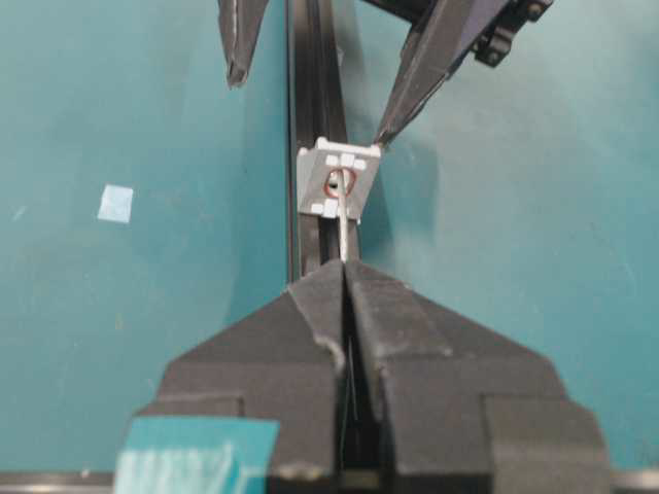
silver-white block position in the image = column 340, row 183
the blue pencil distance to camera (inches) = No blue pencil visible
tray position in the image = Not in this picture
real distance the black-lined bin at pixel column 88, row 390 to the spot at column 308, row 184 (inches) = Not in view
the spot at column 609, row 218 depth from viewpoint (inches) = 12.3
the spot at column 425, row 383 depth (inches) = 3.2
